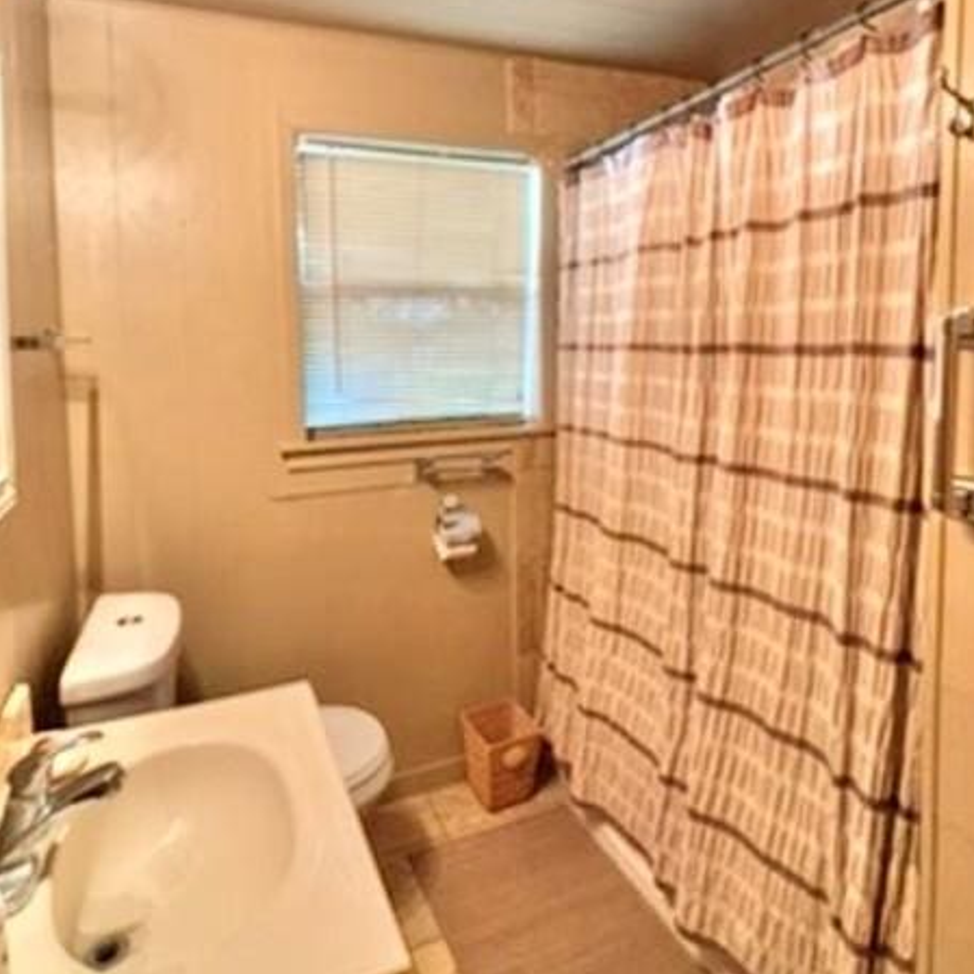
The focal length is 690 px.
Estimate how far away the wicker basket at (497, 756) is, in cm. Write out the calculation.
Edge pixels: (500, 700), (500, 811)
Physical size ≈ 33.3 cm
Size in pixels = 811 − 700 = 111 px
Distance = focal length × physical size ÷ size in pixels = 690 × 33.3 ÷ 111 = 207.0 cm
